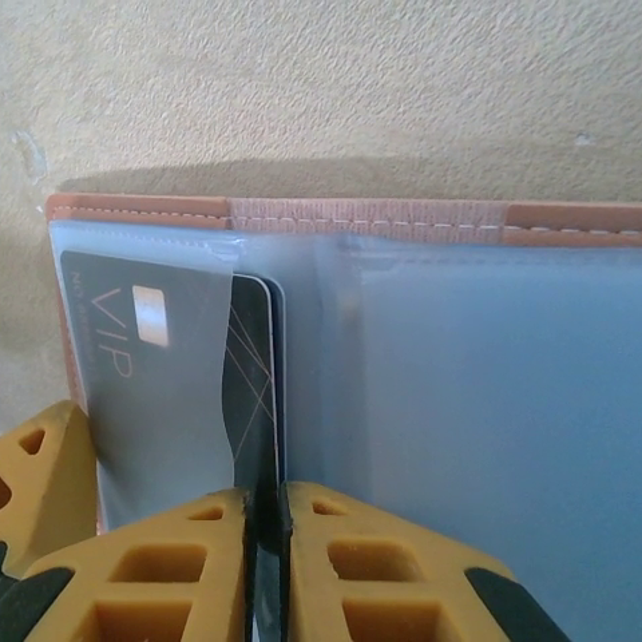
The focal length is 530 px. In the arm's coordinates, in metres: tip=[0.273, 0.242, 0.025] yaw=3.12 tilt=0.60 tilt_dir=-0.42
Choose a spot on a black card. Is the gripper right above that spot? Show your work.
Black card: pixel (256, 375)
Going straight down, the gripper lands at: (273, 504)
Offset right in the image ~ -0.005 m
Offset up in the image ~ 0.024 m
Image right, in the arm's axes = (cos(yaw), sin(yaw)) = (cos(3.12), sin(3.12)) = (-1.000, 0.022)
Image up, in the arm's axes = (-sin(yaw), cos(yaw)) = (-0.022, -1.000)
Move = offset right * image right + offset up * image up = -0.005 * (-1.000, 0.022) + 0.024 * (-0.022, -1.000) = (0.004, -0.024) m
Goal = tip + move = (0.273, 0.242) + (0.004, -0.024) = (0.277, 0.218) m
Length of the move = sqrt(0.004**2 + (-0.024)**2) = 0.024 m
Lined up (within 0.02 m)? 0.024 >= 0.02, so no
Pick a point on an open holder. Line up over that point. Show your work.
Open holder: pixel (590, 218)
Going straight down, the gripper lands at: (273, 504)
Offset right in the image ~ 0.043 m
Offset up in the image ~ 0.052 m
Image right, in the arm's axes = (cos(yaw), sin(yaw)) = (cos(3.12), sin(3.12)) = (-1.000, 0.022)
Image up, in the arm's axes = (-sin(yaw), cos(yaw)) = (-0.022, -1.000)
Move = offset right * image right + offset up * image up = 0.043 * (-1.000, 0.022) + 0.052 * (-0.022, -1.000) = (-0.044, -0.051) m
Goal = tip + move = (0.273, 0.242) + (-0.044, -0.051) = (0.229, 0.191) m
Length of the move = sqrt((-0.044)**2 + (-0.051)**2) = 0.067 m
Lined up before the move (within 0.02 m)? 0.067 >= 0.02, so no
